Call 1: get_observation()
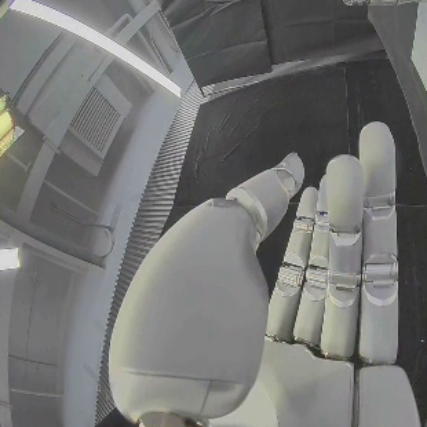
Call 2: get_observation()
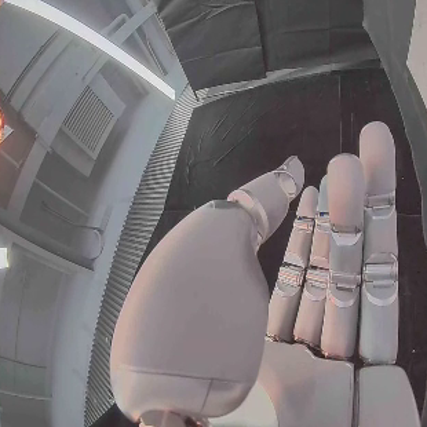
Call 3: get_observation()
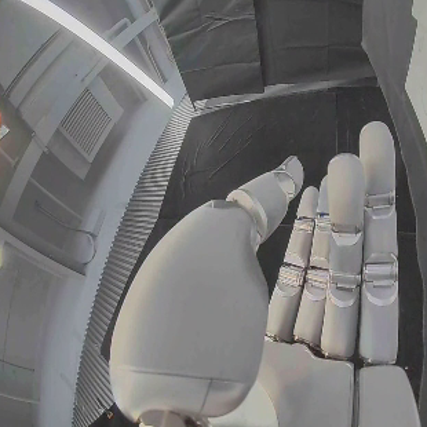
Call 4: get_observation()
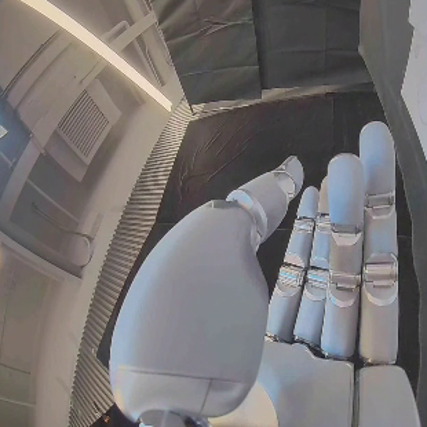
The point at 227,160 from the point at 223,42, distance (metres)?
0.65 metres.
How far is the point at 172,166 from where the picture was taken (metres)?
1.46 metres.
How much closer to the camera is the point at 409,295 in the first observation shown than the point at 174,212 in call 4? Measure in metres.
0.83 metres.
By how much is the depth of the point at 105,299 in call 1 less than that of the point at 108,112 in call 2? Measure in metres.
0.61 metres.
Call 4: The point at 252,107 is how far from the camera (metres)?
1.32 metres.
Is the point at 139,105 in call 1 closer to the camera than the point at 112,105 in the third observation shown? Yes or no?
No.
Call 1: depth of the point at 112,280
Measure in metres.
1.37 metres.
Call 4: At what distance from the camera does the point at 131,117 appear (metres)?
2.41 metres.
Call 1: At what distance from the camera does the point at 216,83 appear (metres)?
1.56 metres.
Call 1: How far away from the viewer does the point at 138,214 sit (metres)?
1.52 metres.
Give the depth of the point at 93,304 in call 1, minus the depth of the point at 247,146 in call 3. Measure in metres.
0.30 metres.
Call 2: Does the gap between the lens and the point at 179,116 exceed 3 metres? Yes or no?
No.
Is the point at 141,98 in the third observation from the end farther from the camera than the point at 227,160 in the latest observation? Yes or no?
Yes.
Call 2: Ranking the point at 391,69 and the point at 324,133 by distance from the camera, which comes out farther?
The point at 324,133.
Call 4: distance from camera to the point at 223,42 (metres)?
1.07 metres.
